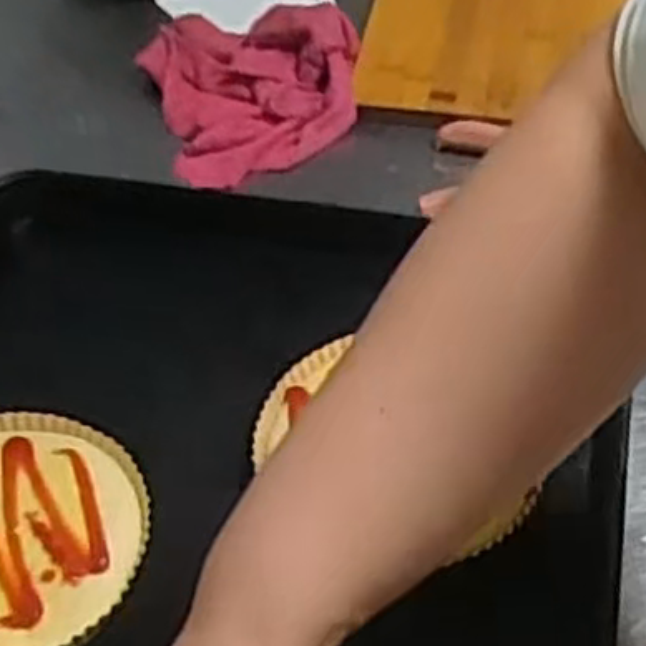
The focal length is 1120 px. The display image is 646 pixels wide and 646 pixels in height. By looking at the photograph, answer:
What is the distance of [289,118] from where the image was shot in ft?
2.515

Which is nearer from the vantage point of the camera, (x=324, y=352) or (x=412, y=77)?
(x=324, y=352)

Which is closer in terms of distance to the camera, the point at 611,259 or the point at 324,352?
the point at 611,259

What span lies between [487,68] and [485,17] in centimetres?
4.2

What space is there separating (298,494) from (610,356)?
113 mm

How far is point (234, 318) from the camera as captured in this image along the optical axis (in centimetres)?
68.3

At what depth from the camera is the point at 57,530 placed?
0.551m

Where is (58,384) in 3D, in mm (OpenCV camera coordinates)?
(-144, 35, 646)

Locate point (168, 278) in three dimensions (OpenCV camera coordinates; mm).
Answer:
(-90, -26, 690)

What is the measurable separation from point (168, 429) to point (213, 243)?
12.3 centimetres

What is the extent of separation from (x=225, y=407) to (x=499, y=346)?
0.310m

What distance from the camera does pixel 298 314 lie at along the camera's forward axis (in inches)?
26.66

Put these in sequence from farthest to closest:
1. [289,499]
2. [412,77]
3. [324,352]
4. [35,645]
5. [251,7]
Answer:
[251,7] > [412,77] > [324,352] > [35,645] > [289,499]

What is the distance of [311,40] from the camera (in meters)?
0.781

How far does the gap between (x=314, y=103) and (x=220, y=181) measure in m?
0.086

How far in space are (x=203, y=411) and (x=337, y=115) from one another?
0.240 metres

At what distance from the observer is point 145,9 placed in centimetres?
88.8

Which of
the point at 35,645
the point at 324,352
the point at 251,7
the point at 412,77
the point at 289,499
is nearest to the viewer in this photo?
the point at 289,499

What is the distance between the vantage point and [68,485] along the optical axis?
56.7 cm

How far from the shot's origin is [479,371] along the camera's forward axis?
0.351 meters

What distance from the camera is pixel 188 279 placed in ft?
2.263

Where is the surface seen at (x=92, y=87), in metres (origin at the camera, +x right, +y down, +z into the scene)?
(-0.165, -0.171, 0.862)
